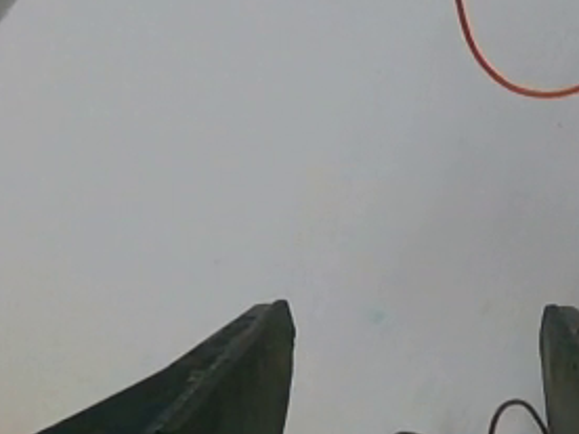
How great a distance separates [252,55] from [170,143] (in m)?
0.054

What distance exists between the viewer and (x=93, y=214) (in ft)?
1.292

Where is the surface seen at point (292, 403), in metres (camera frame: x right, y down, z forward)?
(0.002, 0.070, 0.313)

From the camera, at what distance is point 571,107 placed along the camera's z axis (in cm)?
29.4

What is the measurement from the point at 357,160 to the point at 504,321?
0.092m

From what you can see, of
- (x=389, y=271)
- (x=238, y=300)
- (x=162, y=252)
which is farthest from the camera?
(x=162, y=252)

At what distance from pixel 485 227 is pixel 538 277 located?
1.12 inches

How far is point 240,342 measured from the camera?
0.403 feet

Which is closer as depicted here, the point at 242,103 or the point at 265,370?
the point at 265,370

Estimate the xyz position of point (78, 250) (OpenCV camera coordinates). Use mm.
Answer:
(-92, 15, 391)

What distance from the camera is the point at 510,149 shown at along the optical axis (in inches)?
11.87

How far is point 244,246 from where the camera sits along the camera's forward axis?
1.138 feet

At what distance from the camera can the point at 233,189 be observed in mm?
359

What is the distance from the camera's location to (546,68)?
30.5 centimetres

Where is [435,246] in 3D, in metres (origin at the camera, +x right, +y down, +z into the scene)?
(0.055, 0.011, 0.304)

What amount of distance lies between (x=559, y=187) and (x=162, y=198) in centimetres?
17.6

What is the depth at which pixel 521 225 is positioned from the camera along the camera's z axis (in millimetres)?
290

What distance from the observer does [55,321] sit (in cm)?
38.3

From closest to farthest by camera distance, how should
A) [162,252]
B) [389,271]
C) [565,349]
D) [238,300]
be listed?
[565,349]
[389,271]
[238,300]
[162,252]

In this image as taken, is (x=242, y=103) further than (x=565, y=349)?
Yes

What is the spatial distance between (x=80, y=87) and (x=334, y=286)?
7.13 inches

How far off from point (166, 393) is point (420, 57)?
256mm
